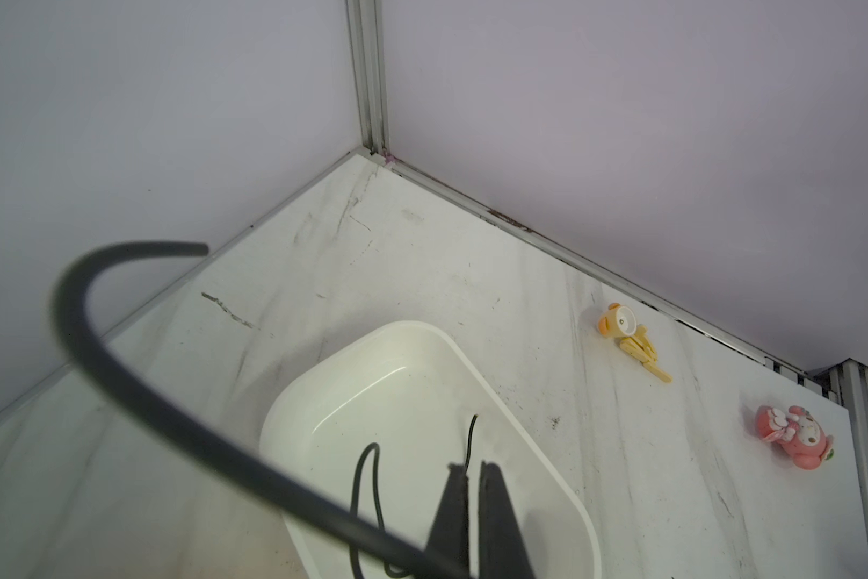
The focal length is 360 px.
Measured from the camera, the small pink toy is 36 cm away.
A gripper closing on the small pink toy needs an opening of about 4 cm.
